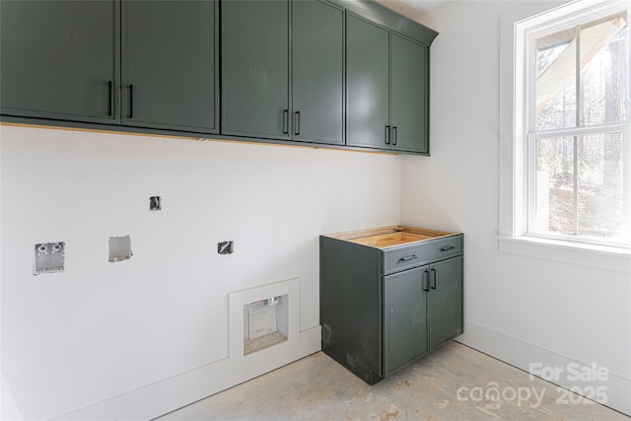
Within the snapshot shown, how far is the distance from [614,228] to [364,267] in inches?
61.2

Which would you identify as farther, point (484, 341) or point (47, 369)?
point (484, 341)

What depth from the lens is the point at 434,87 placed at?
2672 mm

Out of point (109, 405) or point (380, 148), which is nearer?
point (109, 405)

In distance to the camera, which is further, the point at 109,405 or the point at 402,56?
the point at 402,56

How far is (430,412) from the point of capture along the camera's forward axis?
177cm

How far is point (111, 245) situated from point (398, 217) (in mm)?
2358

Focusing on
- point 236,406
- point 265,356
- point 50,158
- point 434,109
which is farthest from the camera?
point 434,109

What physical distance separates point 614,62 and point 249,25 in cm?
220

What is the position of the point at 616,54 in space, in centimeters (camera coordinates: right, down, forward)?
(184, -95, 187)

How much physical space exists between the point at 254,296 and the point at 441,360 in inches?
58.5

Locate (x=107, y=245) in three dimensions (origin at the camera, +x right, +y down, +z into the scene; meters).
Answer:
(-1.08, 0.19, 1.60)

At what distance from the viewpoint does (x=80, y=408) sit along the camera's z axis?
1556 millimetres

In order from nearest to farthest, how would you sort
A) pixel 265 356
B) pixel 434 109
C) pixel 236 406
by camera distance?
pixel 236 406, pixel 265 356, pixel 434 109

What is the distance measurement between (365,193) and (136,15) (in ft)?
6.45

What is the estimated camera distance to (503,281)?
2316mm

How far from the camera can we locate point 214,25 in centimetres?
155

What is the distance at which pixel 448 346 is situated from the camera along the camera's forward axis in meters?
2.52

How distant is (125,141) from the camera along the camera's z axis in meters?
1.62

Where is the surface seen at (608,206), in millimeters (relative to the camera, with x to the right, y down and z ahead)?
(1830, -25, 1914)

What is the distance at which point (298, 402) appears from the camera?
6.11 ft

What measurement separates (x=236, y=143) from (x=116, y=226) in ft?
2.72

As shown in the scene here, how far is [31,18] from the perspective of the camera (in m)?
1.15
